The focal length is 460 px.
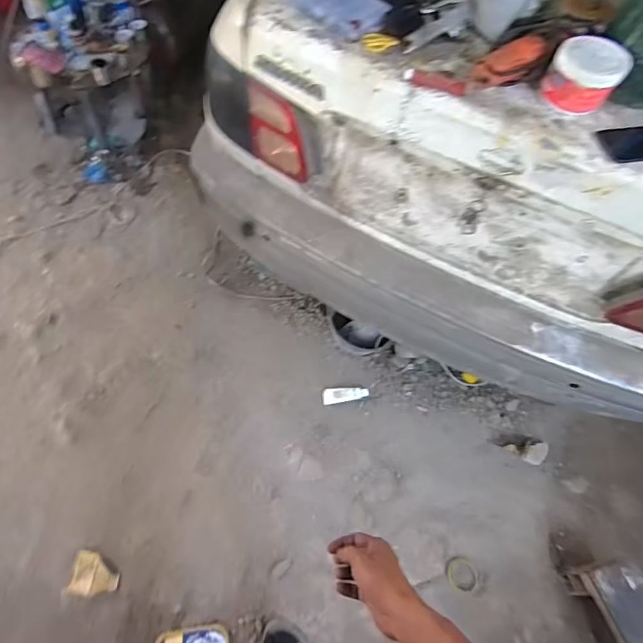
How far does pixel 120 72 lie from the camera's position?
1783 mm

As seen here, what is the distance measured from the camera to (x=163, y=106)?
2256mm

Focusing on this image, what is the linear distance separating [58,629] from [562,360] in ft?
4.843

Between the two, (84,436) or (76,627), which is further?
(84,436)

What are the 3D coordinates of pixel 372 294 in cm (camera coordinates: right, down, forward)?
(12.7, -7.5, 124.4)

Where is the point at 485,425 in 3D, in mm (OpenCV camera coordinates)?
(530, 339, 1656)

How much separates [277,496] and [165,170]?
4.942 ft

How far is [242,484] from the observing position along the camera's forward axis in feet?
4.813

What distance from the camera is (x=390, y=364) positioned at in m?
1.729

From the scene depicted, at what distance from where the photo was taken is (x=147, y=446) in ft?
4.781

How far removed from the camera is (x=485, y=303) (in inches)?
46.35

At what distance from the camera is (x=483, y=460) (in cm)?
158.5

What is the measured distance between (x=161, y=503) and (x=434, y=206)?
1153 mm

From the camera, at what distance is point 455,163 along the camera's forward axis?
36.51 inches

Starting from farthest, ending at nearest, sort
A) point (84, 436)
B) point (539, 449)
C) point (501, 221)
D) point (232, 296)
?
point (232, 296), point (539, 449), point (84, 436), point (501, 221)

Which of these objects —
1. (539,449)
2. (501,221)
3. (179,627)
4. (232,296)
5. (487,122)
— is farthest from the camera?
(232,296)

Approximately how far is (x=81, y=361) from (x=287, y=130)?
43.45 inches

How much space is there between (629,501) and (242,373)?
1278 mm

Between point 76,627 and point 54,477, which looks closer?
point 76,627

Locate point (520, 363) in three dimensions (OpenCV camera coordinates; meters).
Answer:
(0.469, 0.093, 1.195)

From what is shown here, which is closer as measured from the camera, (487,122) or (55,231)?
(487,122)

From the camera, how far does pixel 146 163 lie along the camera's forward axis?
204.4cm

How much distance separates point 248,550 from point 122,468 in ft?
1.522
